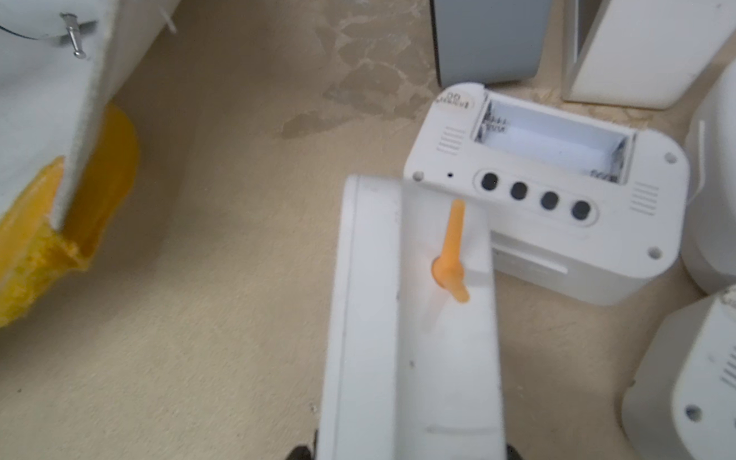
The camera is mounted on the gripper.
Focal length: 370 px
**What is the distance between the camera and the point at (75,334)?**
15.7cm.

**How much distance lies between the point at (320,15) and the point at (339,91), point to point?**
5.6cm.

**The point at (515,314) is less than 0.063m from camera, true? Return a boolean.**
False

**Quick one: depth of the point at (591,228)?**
11.2cm.

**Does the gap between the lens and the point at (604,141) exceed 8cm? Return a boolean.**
True

